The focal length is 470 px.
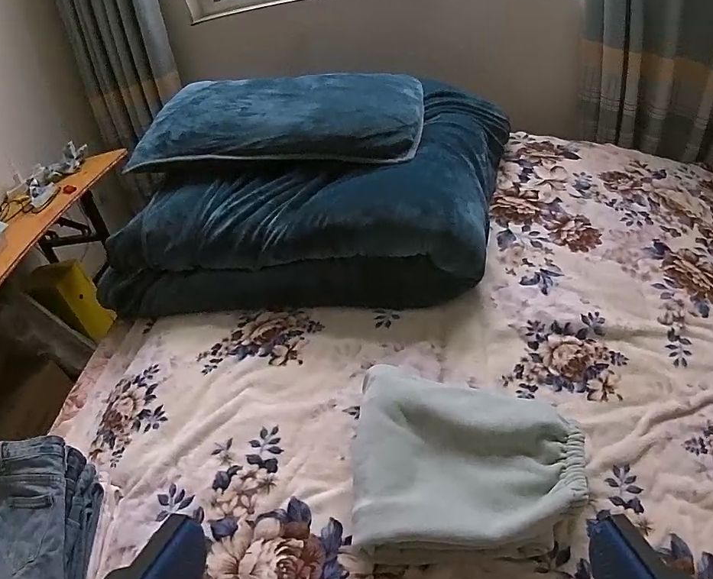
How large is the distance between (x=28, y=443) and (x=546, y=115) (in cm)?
183.4

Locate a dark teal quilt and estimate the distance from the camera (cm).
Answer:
(315, 221), 88.1 cm

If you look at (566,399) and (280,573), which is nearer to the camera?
(280,573)

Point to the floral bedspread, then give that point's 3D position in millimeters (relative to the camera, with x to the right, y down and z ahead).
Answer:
(659, 320), at (595, 37, 799)

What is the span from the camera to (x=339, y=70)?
1.717 meters

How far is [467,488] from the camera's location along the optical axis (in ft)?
1.767

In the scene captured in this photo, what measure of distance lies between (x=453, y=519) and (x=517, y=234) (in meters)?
0.719

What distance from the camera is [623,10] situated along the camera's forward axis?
45.51 inches

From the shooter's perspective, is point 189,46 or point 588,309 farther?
point 189,46

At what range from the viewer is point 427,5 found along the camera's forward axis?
57.70 inches

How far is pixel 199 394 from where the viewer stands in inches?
32.31

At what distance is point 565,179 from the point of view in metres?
1.197

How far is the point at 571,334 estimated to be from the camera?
0.807 m

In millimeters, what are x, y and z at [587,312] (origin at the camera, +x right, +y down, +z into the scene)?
(442, 31, 839)

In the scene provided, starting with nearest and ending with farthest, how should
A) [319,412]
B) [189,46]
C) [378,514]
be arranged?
[378,514] < [319,412] < [189,46]

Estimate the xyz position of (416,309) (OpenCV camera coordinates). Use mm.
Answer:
(115, 38, 902)

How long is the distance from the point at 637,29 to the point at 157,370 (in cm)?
166.8

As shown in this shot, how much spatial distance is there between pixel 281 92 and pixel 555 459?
3.314 feet

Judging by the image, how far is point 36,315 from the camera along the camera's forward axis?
4.406 ft
